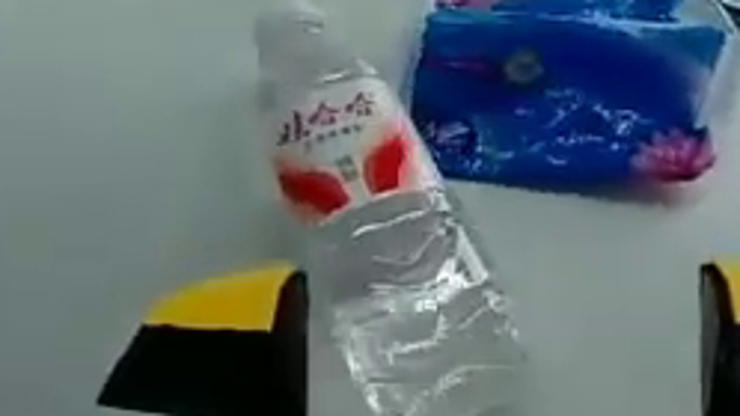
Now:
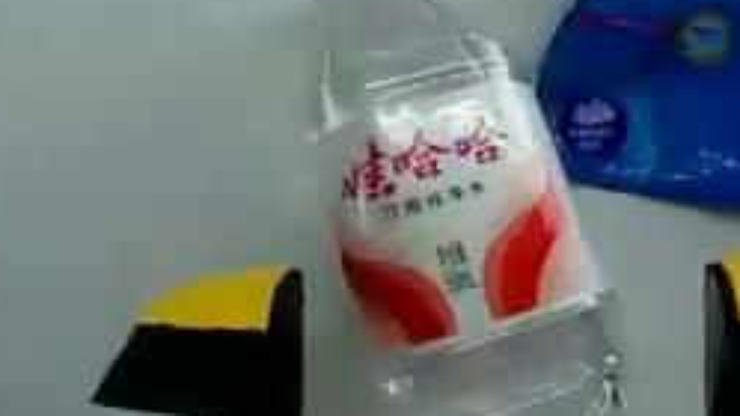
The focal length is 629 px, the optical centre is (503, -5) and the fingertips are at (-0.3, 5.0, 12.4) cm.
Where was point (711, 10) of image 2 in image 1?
[522, 47]
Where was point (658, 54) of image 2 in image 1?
[492, 83]
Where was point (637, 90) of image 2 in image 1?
[480, 109]
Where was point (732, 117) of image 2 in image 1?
[556, 119]
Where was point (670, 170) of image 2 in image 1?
[515, 163]
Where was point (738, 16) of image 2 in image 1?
[541, 47]
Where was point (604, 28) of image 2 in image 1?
[446, 68]
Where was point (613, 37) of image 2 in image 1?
[455, 74]
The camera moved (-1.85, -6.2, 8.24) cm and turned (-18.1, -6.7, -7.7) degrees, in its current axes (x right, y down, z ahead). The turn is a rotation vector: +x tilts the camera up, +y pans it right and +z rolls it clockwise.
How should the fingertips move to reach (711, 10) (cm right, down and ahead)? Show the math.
Match in image 1: (522, 47)
Lens distortion: small
Without the rotation = (522, 47) rotated by (18.1, 6.7, 7.7) degrees = (604, -147)
Disparity in y = -147 - 10 = -157 px
Pixels from centre = -147 - (-5) = -142 px
Depth = (focal length * move down - pixels from centre * move ahead) / disparity = (629 * (-6.2) - (-142) * 8.24) / (-157) = (-3899.8 - (-1170.08)) / (-157) = -2729.72 / (-157) = 17.4 cm
Right of the camera ~ 6.0 cm
Down from the camera ~ 0.4 cm
Offset = (right, down, depth) - fingertips = (6.0, 0.4, 17.4) - (-0.3, 5.0, 12.4) = (6.3, -4.6, 5.0) cm
Would closing now pinch that exact spot? no
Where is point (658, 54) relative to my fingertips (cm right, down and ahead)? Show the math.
Match in image 1: (492, 83)
Lens distortion: small
Without the rotation = (492, 83) rotated by (18.1, 6.7, 7.7) degrees = (568, -114)
Disparity in y = -114 - 54 = -168 px
Pixels from centre = -114 - (-5) = -109 px
Depth = (focal length * move down - pixels from centre * move ahead) / disparity = (629 * (-6.2) - (-109) * 8.24) / (-168) = (-3899.8 - (-898.16)) / (-168) = -3001.64 / (-168) = 17.9 cm
Right of the camera = (x - centre x) * depth / focal length = (658 - 503) * 17.9 / 629 = 4.4 cm
Down from the camera = (y - centre y) * depth / focal length = (54 - (-5)) * 17.9 / 629 = 1.7 cm
Offset = (right, down, depth) - fingertips = (4.4, 1.7, 17.9) - (-0.3, 5.0, 12.4) = (4.7, -3.3, 5.5) cm
Would closing now pinch that exact spot? no
